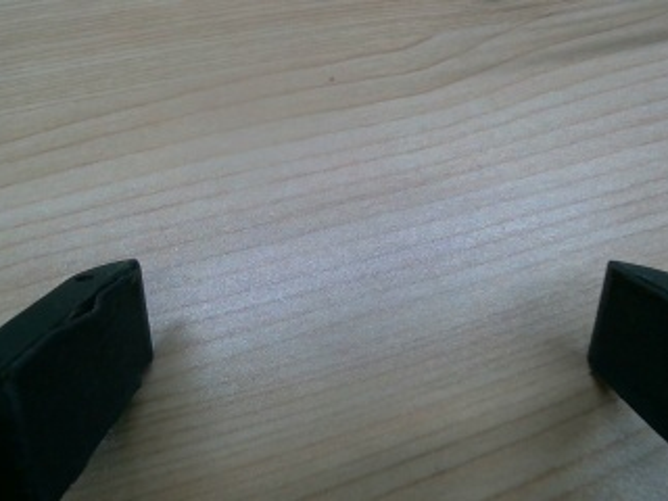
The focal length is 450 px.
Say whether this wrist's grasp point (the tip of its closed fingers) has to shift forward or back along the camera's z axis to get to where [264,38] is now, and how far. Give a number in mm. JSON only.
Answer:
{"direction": "forward", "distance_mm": 25}

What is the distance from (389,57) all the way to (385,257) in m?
0.067

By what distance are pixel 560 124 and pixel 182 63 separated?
0.110 metres

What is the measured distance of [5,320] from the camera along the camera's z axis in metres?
0.096

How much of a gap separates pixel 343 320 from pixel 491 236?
0.137 ft

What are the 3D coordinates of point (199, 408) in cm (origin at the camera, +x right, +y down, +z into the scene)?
(-2.7, 3.2, 9.1)

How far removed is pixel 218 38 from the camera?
13.8 centimetres

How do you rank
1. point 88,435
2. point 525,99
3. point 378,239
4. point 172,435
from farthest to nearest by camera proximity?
1. point 525,99
2. point 378,239
3. point 172,435
4. point 88,435

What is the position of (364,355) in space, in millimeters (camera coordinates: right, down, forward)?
(6, 22, 97)

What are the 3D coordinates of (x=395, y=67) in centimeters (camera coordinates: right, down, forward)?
(1.8, -5.4, 13.4)

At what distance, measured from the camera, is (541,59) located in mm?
137

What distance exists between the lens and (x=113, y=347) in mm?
72

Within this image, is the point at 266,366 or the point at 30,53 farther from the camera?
the point at 30,53

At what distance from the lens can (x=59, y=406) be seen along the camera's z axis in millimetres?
59

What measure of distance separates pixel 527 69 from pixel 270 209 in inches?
3.48

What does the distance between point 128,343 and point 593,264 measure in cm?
10.2

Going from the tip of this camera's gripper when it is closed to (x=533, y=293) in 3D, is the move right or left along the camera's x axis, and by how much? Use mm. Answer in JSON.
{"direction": "right", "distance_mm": 38}

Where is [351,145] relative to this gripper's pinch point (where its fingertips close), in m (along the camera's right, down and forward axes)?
(-0.003, -0.035, 0.008)

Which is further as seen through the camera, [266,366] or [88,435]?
[266,366]

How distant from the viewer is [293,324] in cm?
9.9

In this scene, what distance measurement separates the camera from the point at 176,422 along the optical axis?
0.293ft

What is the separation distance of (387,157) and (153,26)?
3.43 inches

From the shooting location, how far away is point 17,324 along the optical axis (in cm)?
6.1

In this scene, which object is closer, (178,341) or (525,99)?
(178,341)

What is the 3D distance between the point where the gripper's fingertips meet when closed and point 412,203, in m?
0.022

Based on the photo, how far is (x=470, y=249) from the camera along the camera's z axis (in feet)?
0.356

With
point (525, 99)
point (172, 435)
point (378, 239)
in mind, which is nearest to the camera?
point (172, 435)
